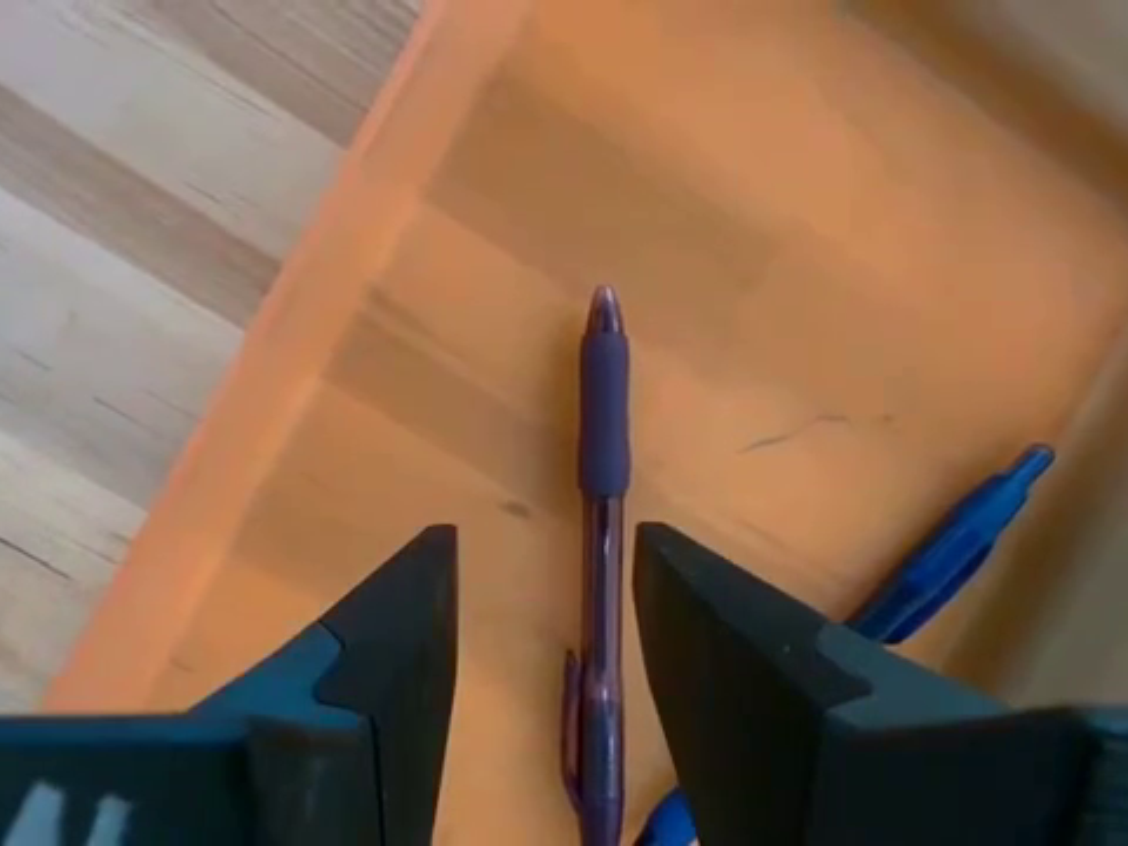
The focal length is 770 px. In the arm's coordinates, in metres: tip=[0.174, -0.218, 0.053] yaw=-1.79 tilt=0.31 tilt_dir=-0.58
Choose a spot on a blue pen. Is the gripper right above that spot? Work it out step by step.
Blue pen: at (948, 560)
Spot straight below the gripper: (499, 487)
Gap right in the picture ≈ 0.107 m
Gap up in the picture ≈ -0.018 m
Picture right, in the arm's axes = (cos(yaw), sin(yaw)) = (cos(-1.79), sin(-1.79)) = (-0.217, -0.976)
Picture up, in the arm's axes = (-sin(yaw), cos(yaw)) = (0.976, -0.217)
Move = gap right × picture right + gap up × picture up = 0.107 × (-0.217, -0.976) + (-0.018) × (0.976, -0.217) = (-0.041, -0.101) m
Target = tip + move = (0.174, -0.218) + (-0.041, -0.101) = (0.133, -0.319) m
Distance to move = √((-0.041)² + (-0.101)²) = 0.109 m
Lined up (within 0.02 m)? 0.109 ≥ 0.02, so no
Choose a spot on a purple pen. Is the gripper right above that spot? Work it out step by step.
Purple pen: at (593, 670)
Spot straight below the gripper: (499, 487)
Gap right in the picture ≈ 0.021 m
Gap up in the picture ≈ -0.043 m
Picture right, in the arm's axes = (cos(yaw), sin(yaw)) = (cos(-1.79), sin(-1.79)) = (-0.217, -0.976)
Picture up, in the arm's axes = (-sin(yaw), cos(yaw)) = (0.976, -0.217)
Move = gap right × picture right + gap up × picture up = 0.021 × (-0.217, -0.976) + (-0.043) × (0.976, -0.217) = (-0.047, -0.011) m
Target = tip + move = (0.174, -0.218) + (-0.047, -0.011) = (0.127, -0.229) m
Distance to move = √((-0.047)² + (-0.011)²) = 0.048 m
Lined up (within 0.02 m)? 0.048 ≥ 0.02, so no
